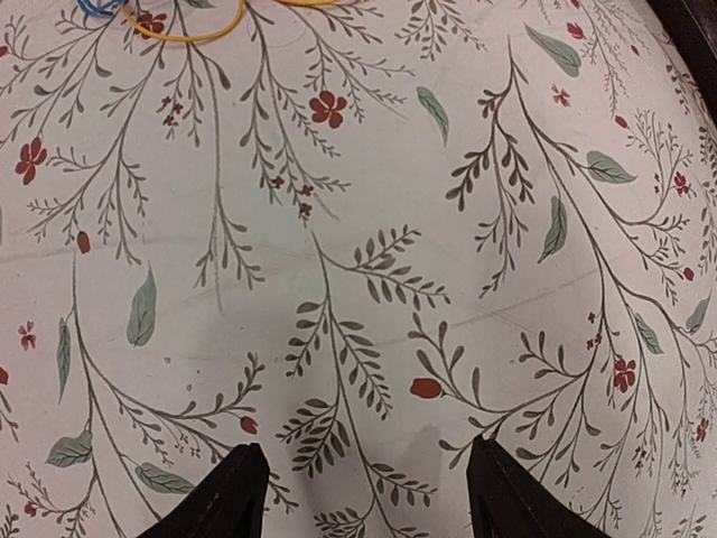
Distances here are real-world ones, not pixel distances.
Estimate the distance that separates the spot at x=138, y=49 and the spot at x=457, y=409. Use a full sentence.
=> The vector from the spot at x=138, y=49 to the spot at x=457, y=409 has a length of 0.184 m.
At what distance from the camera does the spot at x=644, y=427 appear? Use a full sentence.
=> The spot at x=644, y=427 has a depth from the camera of 0.135 m.
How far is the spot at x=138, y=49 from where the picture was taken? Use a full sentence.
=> The depth of the spot at x=138, y=49 is 0.119 m.
